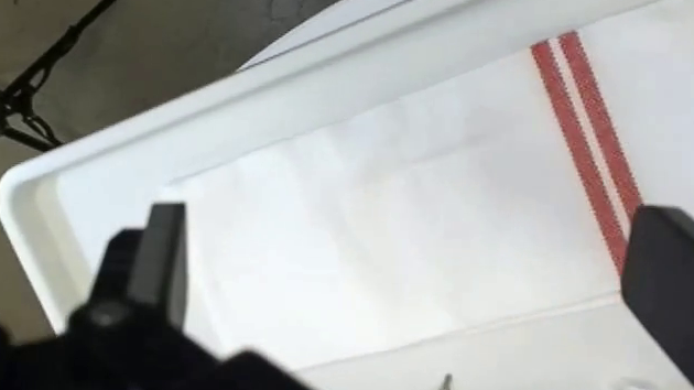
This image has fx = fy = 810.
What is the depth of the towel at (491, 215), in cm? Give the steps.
Physical span: about 14.9 cm
Edge pixels: (447, 81), (526, 318)
Span in the image = sqrt((526 - 447)^2 + (318 - 81)^2) = 250 px
Distance = focal length * physical span / span in the image = 810 * 14.9 / 250 = 48.3 cm
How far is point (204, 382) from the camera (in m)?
0.096
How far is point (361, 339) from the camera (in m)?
0.518
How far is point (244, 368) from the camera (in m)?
0.098
